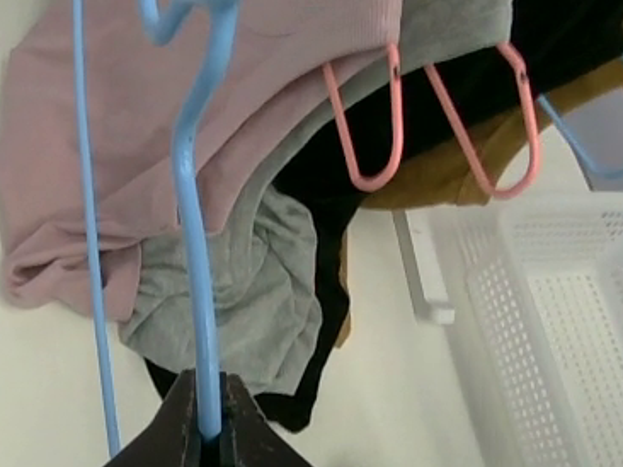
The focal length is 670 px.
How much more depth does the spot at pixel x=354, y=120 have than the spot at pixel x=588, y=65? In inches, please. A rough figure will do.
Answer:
5 in.
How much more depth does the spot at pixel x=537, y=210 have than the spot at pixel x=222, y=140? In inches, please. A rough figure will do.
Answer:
11 in.
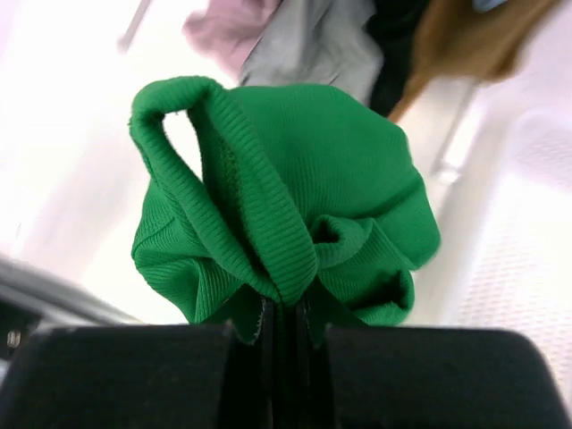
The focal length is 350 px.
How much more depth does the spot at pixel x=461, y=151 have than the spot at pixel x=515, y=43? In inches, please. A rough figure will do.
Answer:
7 in.
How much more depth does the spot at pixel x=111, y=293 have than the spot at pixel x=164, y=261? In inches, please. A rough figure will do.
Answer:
13 in.
